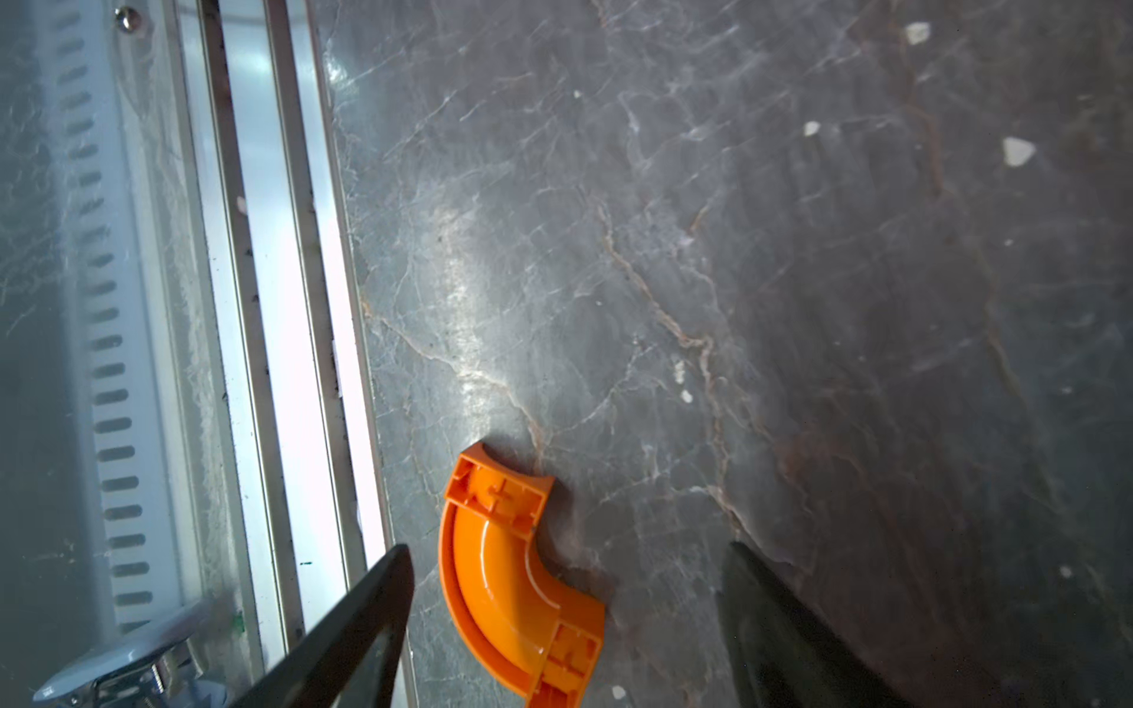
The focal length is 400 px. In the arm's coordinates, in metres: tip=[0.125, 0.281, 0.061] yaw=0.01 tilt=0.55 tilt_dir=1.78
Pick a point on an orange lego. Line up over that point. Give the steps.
Orange lego: at (529, 625)
Spot straight below the gripper: (577, 507)
Offset right in the picture: about -0.014 m
Offset up in the picture: about -0.033 m
Picture right, in the arm's axes = (cos(yaw), sin(yaw)) = (cos(0.01), sin(0.01)) = (1.000, 0.010)
Picture up, in the arm's axes = (-sin(yaw), cos(yaw)) = (-0.010, 1.000)
Move = offset right * picture right + offset up * picture up = -0.014 * (1.000, 0.010) + (-0.033) * (-0.010, 1.000) = (-0.014, -0.033) m
New position = tip + move = (0.125, 0.281) + (-0.014, -0.033) = (0.111, 0.248) m
Length of the move = sqrt((-0.014)^2 + (-0.033)^2) = 0.036 m
Lined up to begin with (within 0.02 m)? 0.036 >= 0.02, so no
